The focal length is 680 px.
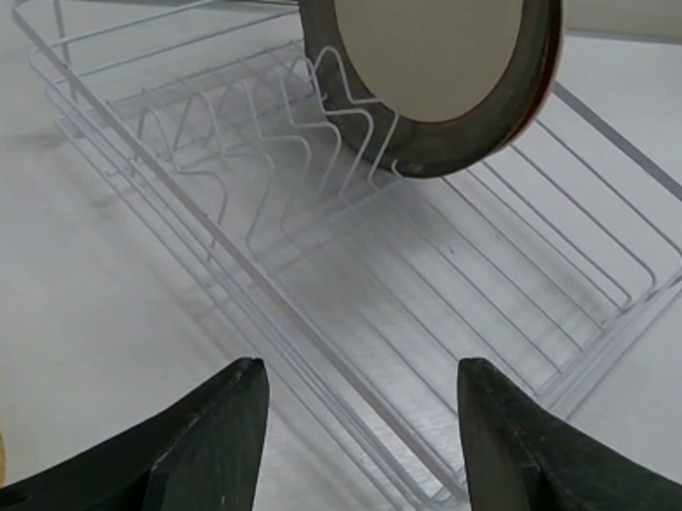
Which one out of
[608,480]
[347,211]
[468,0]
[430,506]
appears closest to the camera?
[608,480]

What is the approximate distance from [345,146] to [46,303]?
0.273 metres

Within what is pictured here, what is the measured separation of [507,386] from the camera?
0.117m

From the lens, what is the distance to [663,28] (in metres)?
0.888

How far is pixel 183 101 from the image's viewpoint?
0.571 m

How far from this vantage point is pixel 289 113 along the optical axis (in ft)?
1.916

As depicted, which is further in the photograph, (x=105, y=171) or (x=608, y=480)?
(x=105, y=171)

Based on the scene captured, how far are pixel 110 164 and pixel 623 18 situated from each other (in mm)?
670

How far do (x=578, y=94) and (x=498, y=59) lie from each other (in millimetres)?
333

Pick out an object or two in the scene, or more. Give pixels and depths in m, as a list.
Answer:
- round plate [425,7]: 0.461 m
- dish rack [521,268]: 0.552 m

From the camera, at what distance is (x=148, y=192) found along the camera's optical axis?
50.2 centimetres

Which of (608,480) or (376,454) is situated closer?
(608,480)

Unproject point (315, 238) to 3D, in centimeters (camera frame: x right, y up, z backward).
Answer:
(-1.8, 1.2, -51.7)

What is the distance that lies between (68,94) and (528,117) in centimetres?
34.6

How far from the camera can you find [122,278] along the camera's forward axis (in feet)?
1.489

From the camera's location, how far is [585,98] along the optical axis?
727 mm

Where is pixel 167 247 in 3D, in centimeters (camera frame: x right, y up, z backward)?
(-11.8, 0.5, -47.5)

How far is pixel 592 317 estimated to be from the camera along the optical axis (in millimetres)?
537
